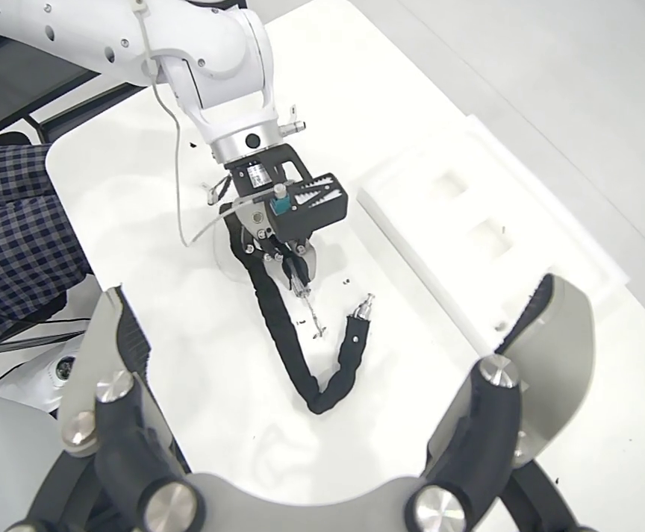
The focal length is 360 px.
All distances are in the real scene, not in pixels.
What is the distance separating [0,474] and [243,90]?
1.379 ft

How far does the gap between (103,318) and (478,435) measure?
0.331ft

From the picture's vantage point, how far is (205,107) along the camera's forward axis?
0.338 m

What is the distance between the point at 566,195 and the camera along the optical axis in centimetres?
116.8

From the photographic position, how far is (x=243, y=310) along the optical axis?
1.582 ft

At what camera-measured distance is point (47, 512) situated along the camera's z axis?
69mm

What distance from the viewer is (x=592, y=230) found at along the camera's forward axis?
112.9 cm

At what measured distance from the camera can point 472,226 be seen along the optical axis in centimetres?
47.6

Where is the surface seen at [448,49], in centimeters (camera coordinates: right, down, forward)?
(48.7, -84.5, 135.6)

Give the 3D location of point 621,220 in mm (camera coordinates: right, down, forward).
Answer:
(992, -151, 1136)

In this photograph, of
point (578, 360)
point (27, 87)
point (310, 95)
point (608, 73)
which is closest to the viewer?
point (578, 360)

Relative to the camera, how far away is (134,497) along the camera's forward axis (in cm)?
6.2

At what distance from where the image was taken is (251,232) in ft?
1.294

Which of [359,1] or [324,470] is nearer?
[324,470]

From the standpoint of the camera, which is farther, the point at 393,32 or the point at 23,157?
the point at 393,32

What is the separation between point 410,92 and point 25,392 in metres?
0.910

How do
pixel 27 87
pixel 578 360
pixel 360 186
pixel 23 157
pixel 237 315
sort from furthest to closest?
pixel 27 87 > pixel 23 157 > pixel 360 186 > pixel 237 315 > pixel 578 360

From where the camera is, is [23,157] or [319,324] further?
[23,157]

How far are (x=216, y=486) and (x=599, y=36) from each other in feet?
6.520

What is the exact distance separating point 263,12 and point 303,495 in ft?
5.551

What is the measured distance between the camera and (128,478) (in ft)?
0.212

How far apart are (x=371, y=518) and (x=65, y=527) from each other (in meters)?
0.063

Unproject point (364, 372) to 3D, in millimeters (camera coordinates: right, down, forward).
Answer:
(52, 136, 453)
